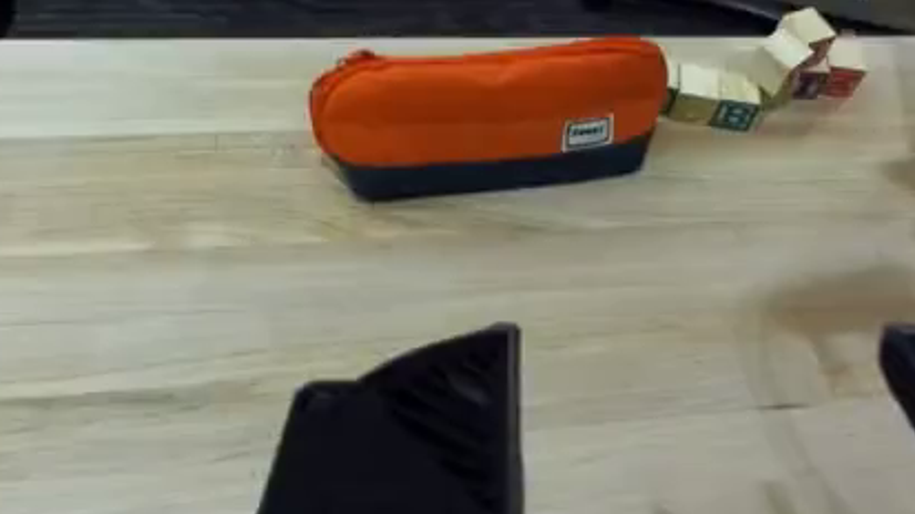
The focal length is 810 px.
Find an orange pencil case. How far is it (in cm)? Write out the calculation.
Location: (486, 109)
Edges: (312, 129), (661, 110)
Apparent size = sqrt((661 - 312)^2 + (129 - 110)^2) = 350 px
Real size: about 23.1 cm
Distance = focal length * real size / apparent size = 810 * 23.1 / 350 = 53.5 cm
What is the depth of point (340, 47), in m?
0.61
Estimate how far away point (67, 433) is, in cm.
44.0
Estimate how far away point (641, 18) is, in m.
1.94
